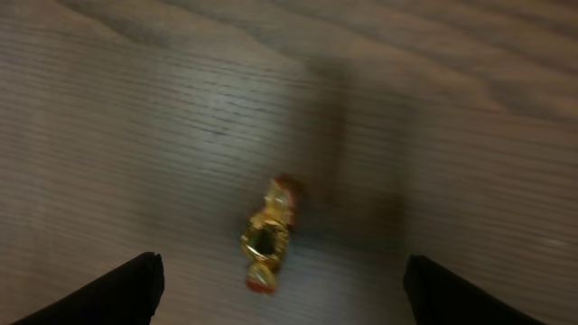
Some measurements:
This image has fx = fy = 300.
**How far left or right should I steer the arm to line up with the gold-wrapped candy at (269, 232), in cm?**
0.9 centimetres to the left

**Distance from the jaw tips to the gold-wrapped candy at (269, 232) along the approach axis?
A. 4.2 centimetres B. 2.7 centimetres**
B. 2.7 centimetres

